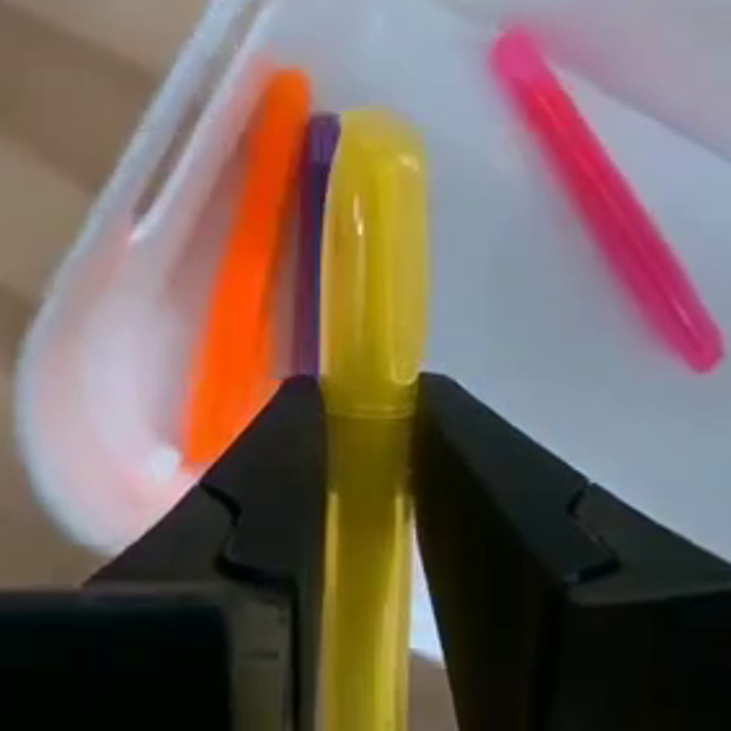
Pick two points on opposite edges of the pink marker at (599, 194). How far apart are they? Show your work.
Real size ≈ 9.3 cm
Endpoints: (499, 39), (710, 367)
Size in the image = √((710 − 499)² + (367 − 39)²) = 390 px
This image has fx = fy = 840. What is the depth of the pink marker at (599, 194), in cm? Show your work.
Depth = focal length × real size ÷ size in the image = 840 × 9.3 ÷ 390 = 20.0 cm
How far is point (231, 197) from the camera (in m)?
0.19
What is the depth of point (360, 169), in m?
0.10
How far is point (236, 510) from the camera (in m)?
0.07
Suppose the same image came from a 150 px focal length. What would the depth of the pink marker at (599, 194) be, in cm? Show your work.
Depth = focal length × real size ÷ size in the image = 150 × 9.3 ÷ 390 = 3.6 cm
